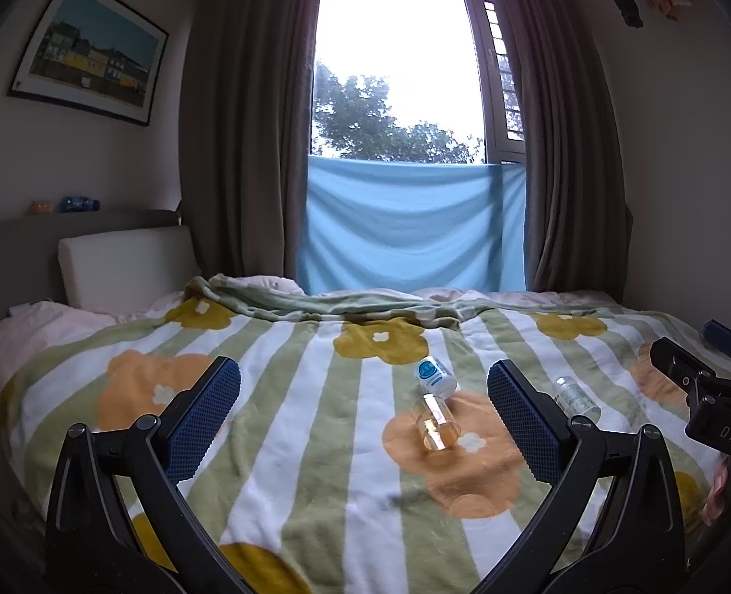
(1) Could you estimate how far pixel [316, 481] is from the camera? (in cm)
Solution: approx. 34 cm
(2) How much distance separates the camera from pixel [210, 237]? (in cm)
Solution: approx. 113 cm
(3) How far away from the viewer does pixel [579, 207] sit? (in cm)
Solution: approx. 103 cm
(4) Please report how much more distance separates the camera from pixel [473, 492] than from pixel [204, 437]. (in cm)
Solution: approx. 23 cm
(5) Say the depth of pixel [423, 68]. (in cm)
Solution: approx. 112 cm
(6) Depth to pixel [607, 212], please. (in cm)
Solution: approx. 104 cm
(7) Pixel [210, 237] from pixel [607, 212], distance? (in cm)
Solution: approx. 186 cm
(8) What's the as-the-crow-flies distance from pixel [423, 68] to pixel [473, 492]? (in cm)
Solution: approx. 161 cm
